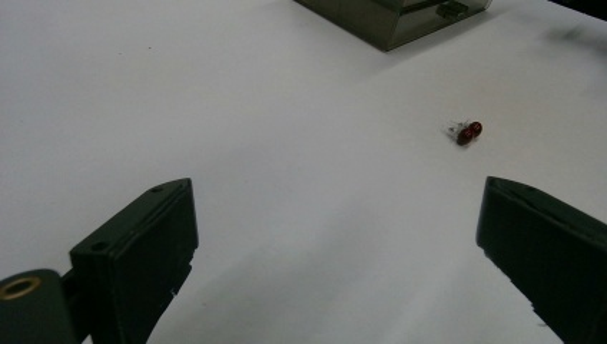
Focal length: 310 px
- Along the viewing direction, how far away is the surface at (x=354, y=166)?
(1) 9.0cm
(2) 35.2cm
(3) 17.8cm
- (3) 17.8cm
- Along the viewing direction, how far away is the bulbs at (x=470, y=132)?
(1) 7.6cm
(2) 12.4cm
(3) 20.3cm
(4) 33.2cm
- (3) 20.3cm
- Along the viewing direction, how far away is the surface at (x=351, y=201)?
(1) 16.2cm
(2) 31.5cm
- (1) 16.2cm
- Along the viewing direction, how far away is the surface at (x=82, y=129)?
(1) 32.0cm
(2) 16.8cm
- (2) 16.8cm
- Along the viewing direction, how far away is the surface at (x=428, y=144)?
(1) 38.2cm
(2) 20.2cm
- (2) 20.2cm
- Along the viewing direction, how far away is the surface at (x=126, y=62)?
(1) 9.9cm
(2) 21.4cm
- (2) 21.4cm
